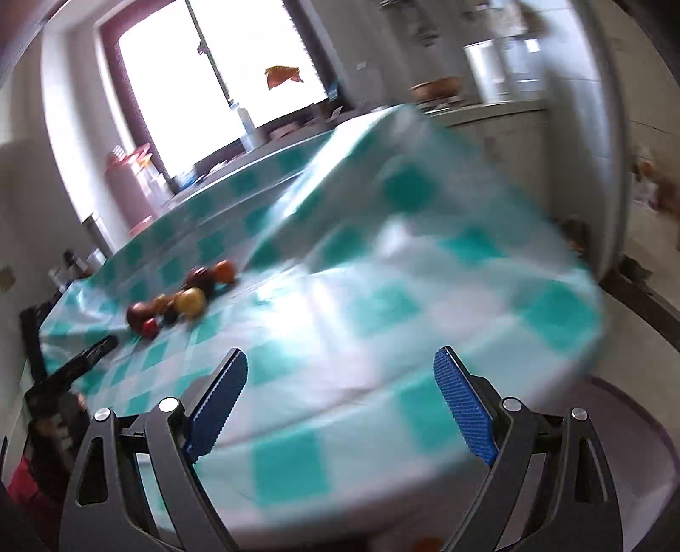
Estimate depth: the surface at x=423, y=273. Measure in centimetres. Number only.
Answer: 25.3
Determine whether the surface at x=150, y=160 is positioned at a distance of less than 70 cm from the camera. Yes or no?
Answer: no
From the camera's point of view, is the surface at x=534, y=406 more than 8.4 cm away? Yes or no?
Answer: yes
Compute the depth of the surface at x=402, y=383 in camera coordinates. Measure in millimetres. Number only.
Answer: 175
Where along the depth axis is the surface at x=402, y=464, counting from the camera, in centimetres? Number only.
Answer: 12.7
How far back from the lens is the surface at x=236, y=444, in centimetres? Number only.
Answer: 17.3
